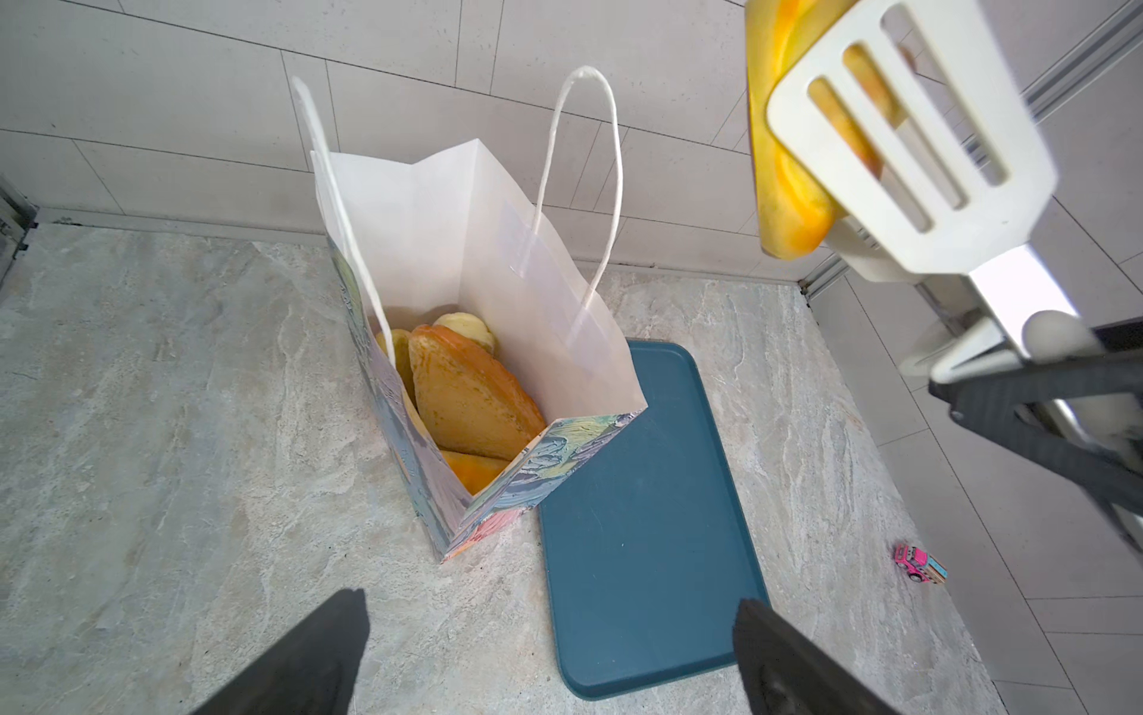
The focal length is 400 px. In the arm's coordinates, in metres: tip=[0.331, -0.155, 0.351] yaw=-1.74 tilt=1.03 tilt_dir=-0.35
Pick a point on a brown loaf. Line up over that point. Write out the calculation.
Brown loaf: pixel (482, 418)
Spot straight below the gripper: (438, 629)
Offset right in the picture ~ 0.007 m
Offset up in the picture ~ 0.140 m
Picture right, in the arm's axes = (cos(yaw), sin(yaw)) = (cos(-1.74), sin(-1.74)) = (-0.168, -0.986)
Picture up, in the arm's axes = (-sin(yaw), cos(yaw)) = (0.986, -0.168)
Move = offset right * picture right + offset up * picture up = 0.007 * (-0.168, -0.986) + 0.140 * (0.986, -0.168) = (0.137, -0.030) m
Goal = tip + move = (0.331, -0.155) + (0.137, -0.030) = (0.468, -0.185) m
Distance to move = sqrt(0.137**2 + (-0.030)**2) = 0.140 m
Lined up before moving (within 0.02 m)? 0.140 >= 0.02, so no
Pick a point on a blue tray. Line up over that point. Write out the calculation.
Blue tray: pixel (649, 549)
Spot straight below the gripper: (438, 629)
Offset right in the picture ~ 0.226 m
Offset up in the picture ~ 0.073 m
Picture right, in the arm's axes = (cos(yaw), sin(yaw)) = (cos(-1.74), sin(-1.74)) = (-0.168, -0.986)
Picture up, in the arm's axes = (-sin(yaw), cos(yaw)) = (0.986, -0.168)
Move = offset right * picture right + offset up * picture up = 0.226 * (-0.168, -0.986) + 0.073 * (0.986, -0.168) = (0.034, -0.235) m
Goal = tip + move = (0.331, -0.155) + (0.034, -0.235) = (0.365, -0.390) m
Distance to move = sqrt(0.034**2 + (-0.235)**2) = 0.237 m
Lined up before moving (within 0.02 m)? 0.237 >= 0.02, so no
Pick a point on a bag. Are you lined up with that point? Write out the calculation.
Bag: pixel (434, 246)
Spot straight below the gripper: (438, 629)
Offset right in the picture ~ -0.051 m
Offset up in the picture ~ 0.246 m
Picture right, in the arm's axes = (cos(yaw), sin(yaw)) = (cos(-1.74), sin(-1.74)) = (-0.168, -0.986)
Picture up, in the arm's axes = (-sin(yaw), cos(yaw)) = (0.986, -0.168)
Move = offset right * picture right + offset up * picture up = -0.051 * (-0.168, -0.986) + 0.246 * (0.986, -0.168) = (0.251, 0.009) m
Goal = tip + move = (0.331, -0.155) + (0.251, 0.009) = (0.582, -0.146) m
Distance to move = sqrt(0.251**2 + 0.009**2) = 0.251 m
Lined up (within 0.02 m)? 0.251 >= 0.02, so no
